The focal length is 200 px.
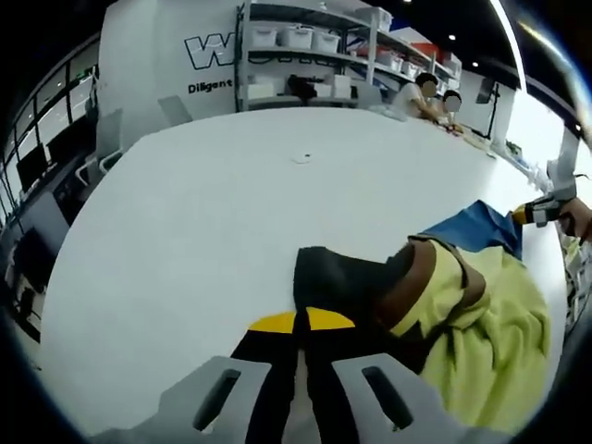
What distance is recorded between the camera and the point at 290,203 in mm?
225

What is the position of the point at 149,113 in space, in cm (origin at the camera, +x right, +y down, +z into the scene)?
(-167.6, -120.2, 143.7)

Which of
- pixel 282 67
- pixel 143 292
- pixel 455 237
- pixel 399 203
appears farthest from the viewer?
pixel 282 67

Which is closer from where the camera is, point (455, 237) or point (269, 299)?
point (269, 299)

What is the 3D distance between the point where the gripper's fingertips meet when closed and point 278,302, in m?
0.017

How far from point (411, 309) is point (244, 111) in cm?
191.9

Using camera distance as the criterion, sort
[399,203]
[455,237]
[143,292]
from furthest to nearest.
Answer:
1. [399,203]
2. [455,237]
3. [143,292]

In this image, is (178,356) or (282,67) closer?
(178,356)

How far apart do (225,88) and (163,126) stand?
0.855 meters

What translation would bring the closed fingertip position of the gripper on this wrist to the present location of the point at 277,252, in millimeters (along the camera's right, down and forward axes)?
(-18, -24, 45)

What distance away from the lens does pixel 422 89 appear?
1.332m

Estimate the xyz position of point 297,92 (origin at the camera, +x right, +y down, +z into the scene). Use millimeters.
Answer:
(-33, -1379, 1783)

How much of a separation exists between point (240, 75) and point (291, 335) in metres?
2.513

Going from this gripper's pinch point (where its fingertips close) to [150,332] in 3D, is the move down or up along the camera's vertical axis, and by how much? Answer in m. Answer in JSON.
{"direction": "down", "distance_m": 0.034}

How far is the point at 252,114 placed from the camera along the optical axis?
691 millimetres

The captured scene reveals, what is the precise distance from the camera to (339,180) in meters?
0.270

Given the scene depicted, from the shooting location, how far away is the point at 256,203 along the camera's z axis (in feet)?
0.725

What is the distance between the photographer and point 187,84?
5.114 ft

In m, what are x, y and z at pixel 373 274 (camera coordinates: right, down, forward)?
(0.055, 0.040, 0.138)

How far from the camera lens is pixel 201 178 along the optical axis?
26.8 centimetres

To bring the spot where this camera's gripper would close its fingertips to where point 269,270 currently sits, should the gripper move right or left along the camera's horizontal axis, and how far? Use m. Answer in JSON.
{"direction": "left", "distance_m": 0.022}

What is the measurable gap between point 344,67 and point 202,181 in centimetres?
303.0

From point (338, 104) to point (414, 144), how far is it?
2.327 metres

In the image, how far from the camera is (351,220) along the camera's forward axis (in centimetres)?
20.5

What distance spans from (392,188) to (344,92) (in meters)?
2.311

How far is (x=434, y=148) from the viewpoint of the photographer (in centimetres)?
50.1

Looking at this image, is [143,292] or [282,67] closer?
[143,292]
